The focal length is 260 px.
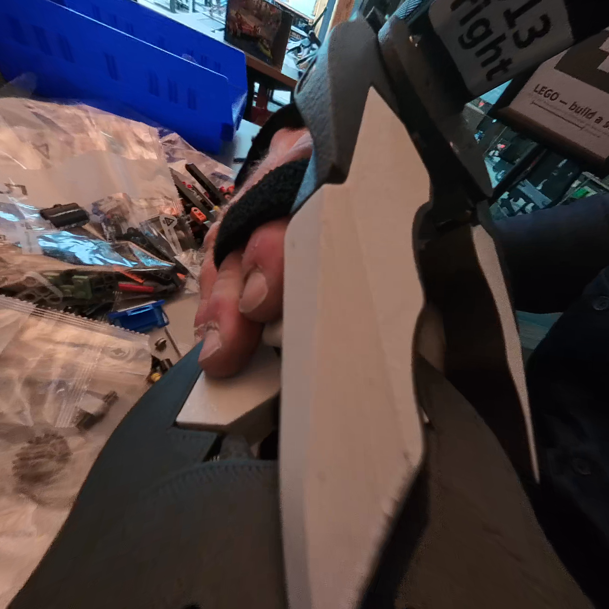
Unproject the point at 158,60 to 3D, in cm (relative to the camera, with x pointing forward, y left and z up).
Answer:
(30.9, 17.6, 29.5)

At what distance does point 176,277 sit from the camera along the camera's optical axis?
0.221 meters

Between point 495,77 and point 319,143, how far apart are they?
0.105 m

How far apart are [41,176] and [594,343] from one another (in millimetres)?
516

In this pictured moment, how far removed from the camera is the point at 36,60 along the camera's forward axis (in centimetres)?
30.9

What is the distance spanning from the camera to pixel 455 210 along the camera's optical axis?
95mm

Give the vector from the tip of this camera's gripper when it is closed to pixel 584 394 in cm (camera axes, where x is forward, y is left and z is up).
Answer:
(10.8, -28.4, -10.7)

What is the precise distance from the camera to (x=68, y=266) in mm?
175

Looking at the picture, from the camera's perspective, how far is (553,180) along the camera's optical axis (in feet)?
7.492

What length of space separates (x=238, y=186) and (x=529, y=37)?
12.8 centimetres

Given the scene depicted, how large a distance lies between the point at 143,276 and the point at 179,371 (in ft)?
0.548

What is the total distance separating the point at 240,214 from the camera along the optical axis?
6.9 cm

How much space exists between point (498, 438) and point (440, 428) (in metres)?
0.016

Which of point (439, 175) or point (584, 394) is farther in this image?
point (584, 394)

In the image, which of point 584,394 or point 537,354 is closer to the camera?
point 584,394

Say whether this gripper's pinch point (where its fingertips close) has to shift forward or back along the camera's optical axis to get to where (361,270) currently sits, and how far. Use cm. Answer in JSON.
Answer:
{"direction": "back", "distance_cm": 11.1}

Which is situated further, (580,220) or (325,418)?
(580,220)

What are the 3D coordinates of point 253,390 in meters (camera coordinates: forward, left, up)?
(0.068, 0.013, -0.023)

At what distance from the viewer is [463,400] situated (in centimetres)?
6.8

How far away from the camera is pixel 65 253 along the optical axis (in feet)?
0.584

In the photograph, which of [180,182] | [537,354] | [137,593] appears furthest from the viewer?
[537,354]

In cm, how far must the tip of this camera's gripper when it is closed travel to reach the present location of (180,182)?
19.4

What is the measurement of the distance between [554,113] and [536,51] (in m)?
0.609

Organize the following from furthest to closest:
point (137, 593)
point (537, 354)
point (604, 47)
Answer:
point (604, 47), point (537, 354), point (137, 593)

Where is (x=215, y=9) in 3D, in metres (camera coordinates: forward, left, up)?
(1.536, 0.533, 1.774)

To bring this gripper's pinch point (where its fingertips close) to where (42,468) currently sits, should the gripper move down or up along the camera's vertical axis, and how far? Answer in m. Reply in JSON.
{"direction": "down", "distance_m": 0.051}

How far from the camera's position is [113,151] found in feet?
0.726
